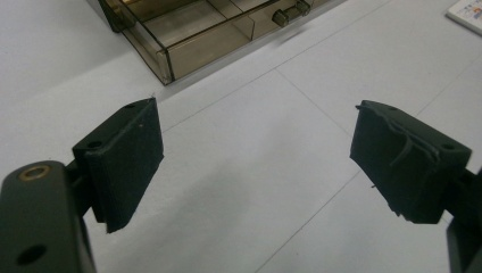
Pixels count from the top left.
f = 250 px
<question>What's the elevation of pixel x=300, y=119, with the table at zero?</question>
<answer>about 0.000 meters</answer>
